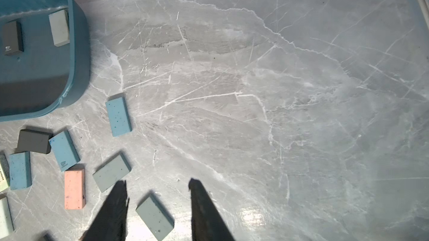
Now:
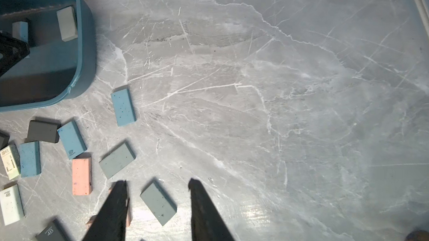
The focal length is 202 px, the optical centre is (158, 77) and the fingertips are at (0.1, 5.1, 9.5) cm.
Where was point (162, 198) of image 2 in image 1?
[159, 213]
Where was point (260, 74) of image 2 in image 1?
[261, 82]
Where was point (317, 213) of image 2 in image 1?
[321, 229]
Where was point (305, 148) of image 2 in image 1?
[308, 161]
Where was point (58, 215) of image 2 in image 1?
[49, 229]
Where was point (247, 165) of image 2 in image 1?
[248, 178]
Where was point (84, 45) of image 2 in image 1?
[76, 51]
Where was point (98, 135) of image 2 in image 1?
[92, 146]
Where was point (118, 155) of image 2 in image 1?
[112, 167]
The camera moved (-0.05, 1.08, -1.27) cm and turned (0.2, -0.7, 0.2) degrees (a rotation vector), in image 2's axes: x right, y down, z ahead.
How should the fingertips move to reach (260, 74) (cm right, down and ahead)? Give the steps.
Same point in image 1: (261, 82)
Lens distortion: small
Corrected for the turn = (261, 82) rotated by (-0.2, 0.7, -0.2) degrees = (264, 82)
Parallax in y = 82 - 74 = 8 px, too small to triangulate
Depth by eye ≈ 27.0 cm
Right of the camera = (x - centre x) * depth / focal length = (260 - 158) * 27.0 / 202 = 13.6 cm
Down from the camera = (y - centre y) * depth / focal length = (74 - 77) * 27.0 / 202 = -0.4 cm
From the fingertips = (right, down, depth) - fingertips = (13.6, -0.4, 27.0) - (0.1, 5.1, 9.5) = (13.5, -5.5, 17.5) cm
Between the fingers? no
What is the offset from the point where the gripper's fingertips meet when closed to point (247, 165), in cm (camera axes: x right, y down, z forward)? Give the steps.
Same point in image 1: (248, 178)
Lens distortion: small
Corrected for the turn = (248, 178) rotated by (-0.2, 0.7, -0.2) degrees = (251, 179)
Parallax in y = 179 - 165 = 14 px
Pixels from centre = 179 - 77 = 102 px
Depth = (focal length * move down - pixels from centre * move ahead) / parallax = (202 * 1.08 - 102 * (-1.27)) / 14 = (218.16 - (-129.54)) / 14 = 347.7 / 14 = 24.8 cm
Right of the camera ≈ 11.0 cm
Down from the camera ≈ 10.2 cm
From the fingertips = (right, down, depth) - fingertips = (11.0, 10.2, 24.8) - (0.1, 5.1, 9.5) = (10.9, 5.1, 15.3) cm
Between the fingers? no
